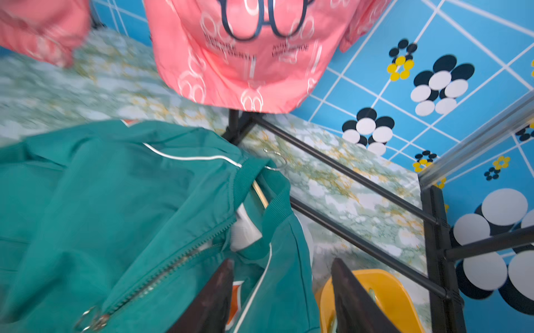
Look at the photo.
Centering the claw on the yellow plastic bin near (389, 288) means moving it 18.5 cm to the right and 23.3 cm down.
The axial distance from the jaws to the yellow plastic bin near (389, 288) is 13.5 cm.
